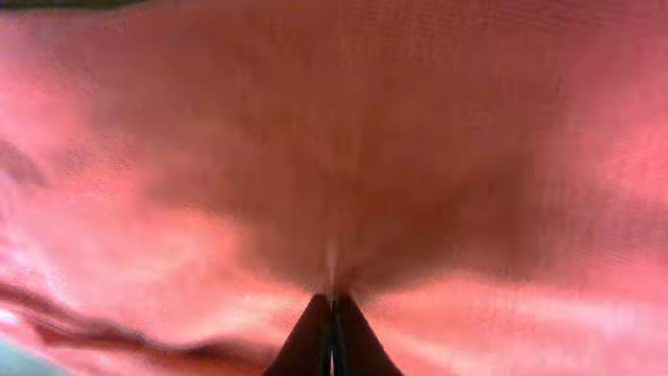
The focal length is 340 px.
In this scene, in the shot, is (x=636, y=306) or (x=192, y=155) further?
(x=192, y=155)

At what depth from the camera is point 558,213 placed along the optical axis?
0.07 metres

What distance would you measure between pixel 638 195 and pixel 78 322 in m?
0.22

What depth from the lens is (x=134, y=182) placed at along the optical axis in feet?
0.36

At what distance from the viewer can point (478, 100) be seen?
0.215 feet

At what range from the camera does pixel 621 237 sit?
0.224ft

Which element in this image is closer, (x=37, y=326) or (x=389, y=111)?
(x=389, y=111)

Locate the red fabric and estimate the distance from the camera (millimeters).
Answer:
(314, 157), 83 millimeters

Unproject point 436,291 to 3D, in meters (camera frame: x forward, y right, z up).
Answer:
(0.089, 0.028, -0.028)

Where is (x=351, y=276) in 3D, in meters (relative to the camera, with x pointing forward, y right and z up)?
(0.096, 0.006, -0.025)

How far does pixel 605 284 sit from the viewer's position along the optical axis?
7.3 cm

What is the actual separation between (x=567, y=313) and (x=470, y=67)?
62mm

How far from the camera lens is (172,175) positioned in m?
0.10

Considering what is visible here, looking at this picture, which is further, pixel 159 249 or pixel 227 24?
pixel 159 249

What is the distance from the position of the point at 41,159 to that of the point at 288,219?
0.10m

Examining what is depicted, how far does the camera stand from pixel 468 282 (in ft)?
0.28

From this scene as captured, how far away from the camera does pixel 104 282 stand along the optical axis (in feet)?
0.47

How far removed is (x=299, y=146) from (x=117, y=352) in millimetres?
156
